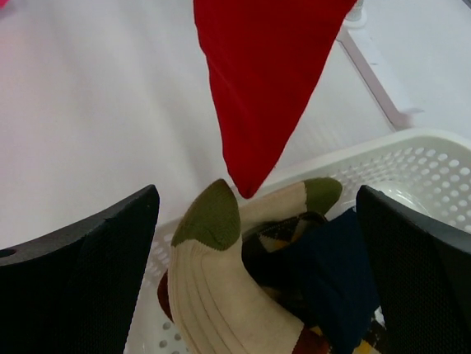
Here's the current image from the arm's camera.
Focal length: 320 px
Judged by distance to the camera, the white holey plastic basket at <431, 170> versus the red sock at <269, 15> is farther.
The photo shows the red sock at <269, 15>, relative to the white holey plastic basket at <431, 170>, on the left.
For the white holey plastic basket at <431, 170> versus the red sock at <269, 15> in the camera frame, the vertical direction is down.
